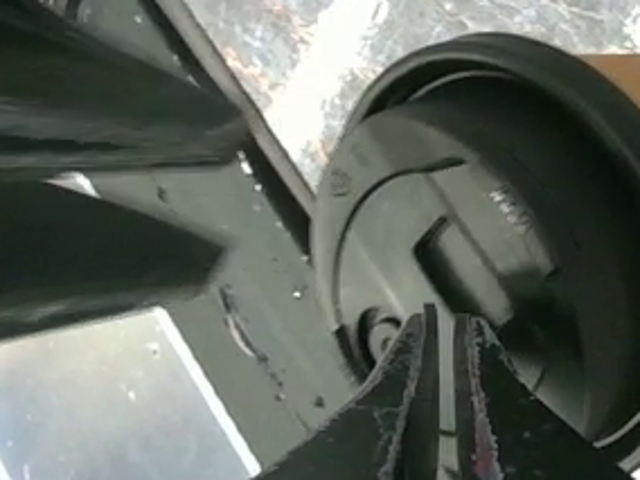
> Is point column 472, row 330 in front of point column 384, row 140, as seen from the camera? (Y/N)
Y
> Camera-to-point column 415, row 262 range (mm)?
The camera is 154 mm from point column 415, row 262.
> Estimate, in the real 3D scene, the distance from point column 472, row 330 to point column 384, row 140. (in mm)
~40 mm
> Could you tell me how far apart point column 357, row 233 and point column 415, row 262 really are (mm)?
Roughly 17 mm.
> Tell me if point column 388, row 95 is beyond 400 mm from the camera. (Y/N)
N
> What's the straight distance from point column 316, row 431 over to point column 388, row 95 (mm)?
90 mm
